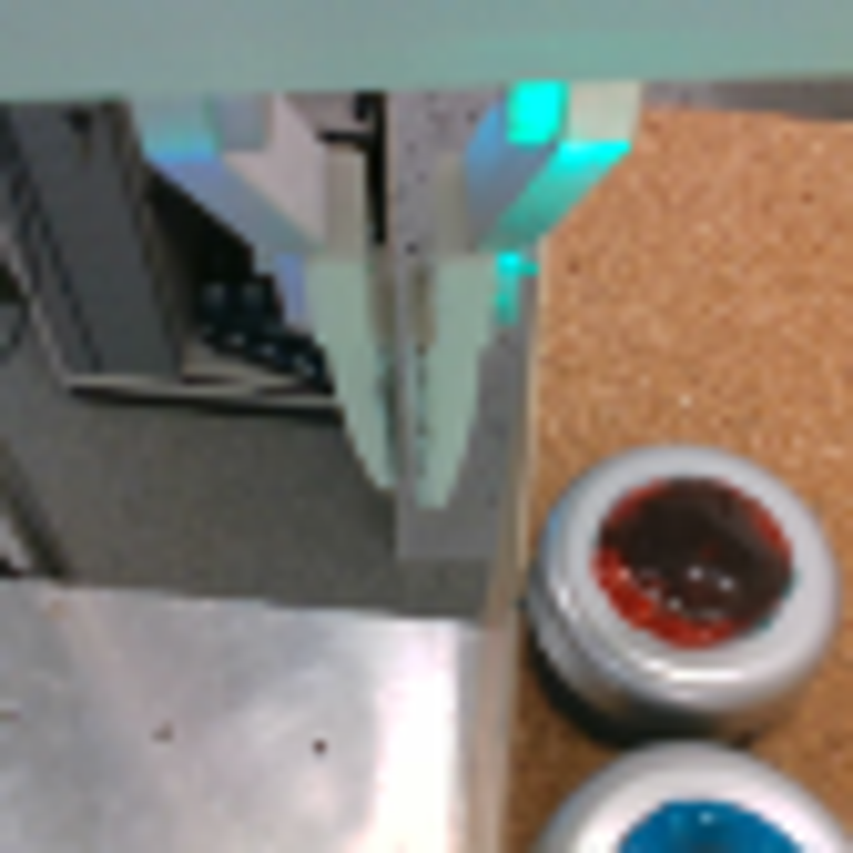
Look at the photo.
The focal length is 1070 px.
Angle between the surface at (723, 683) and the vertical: 55 degrees
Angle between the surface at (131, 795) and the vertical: 89 degrees
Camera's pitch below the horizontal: 54 degrees
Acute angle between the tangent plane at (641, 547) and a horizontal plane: 5 degrees
